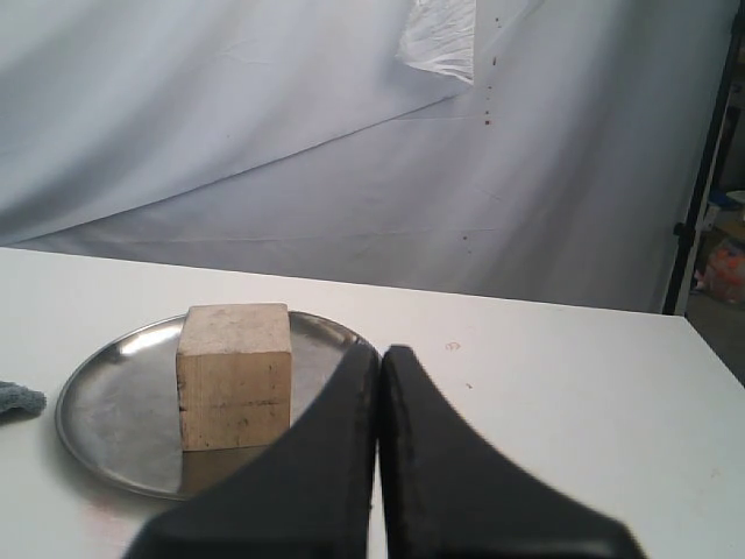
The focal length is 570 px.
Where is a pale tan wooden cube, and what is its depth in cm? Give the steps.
Position in the image: (234, 355)
Endpoints: (232, 306), (236, 448)
Apparent span = sqrt((236 - 232)^2 + (448 - 306)^2) = 142 px
Actual span: about 10.7 cm
Depth = focal length * actual span / apparent span = 570 * 10.7 / 142 = 43.0 cm
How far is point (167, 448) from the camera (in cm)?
42.2
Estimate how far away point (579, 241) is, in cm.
123.5
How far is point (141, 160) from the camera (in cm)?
120.9
